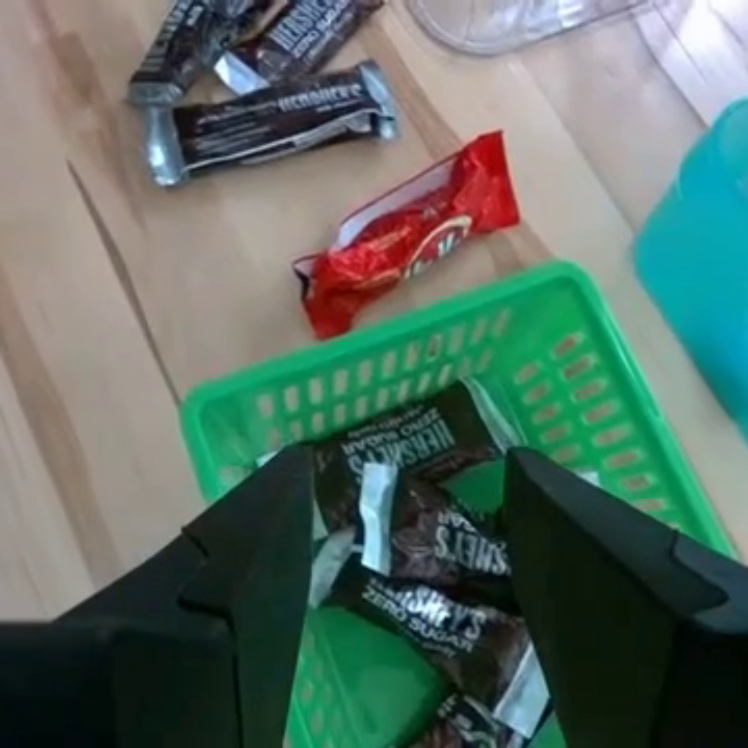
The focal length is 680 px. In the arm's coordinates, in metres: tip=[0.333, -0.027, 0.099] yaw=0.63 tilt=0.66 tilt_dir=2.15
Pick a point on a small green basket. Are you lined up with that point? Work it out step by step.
Small green basket: pixel (385, 379)
Spot straight below the gripper: (387, 526)
Error right in the image ~ -0.001 m
Error up in the image ~ 0.039 m
Image right, in the arm's axes = (cos(yaw), sin(yaw)) = (cos(0.63), sin(0.63)) = (0.808, 0.589)
Image up, in the arm's axes = (-sin(yaw), cos(yaw)) = (-0.589, 0.808)
Move = error right * image right + error up * image up = -0.001 * (0.808, 0.589) + 0.039 * (-0.589, 0.808) = (-0.024, 0.031) m
New position = tip + move = (0.333, -0.027) + (-0.024, 0.031) = (0.309, 0.004) m
Length of the move = sqrt((-0.024)**2 + 0.031**2) = 0.039 m
Lined up (within 0.02 m)? 0.039 >= 0.02, so no
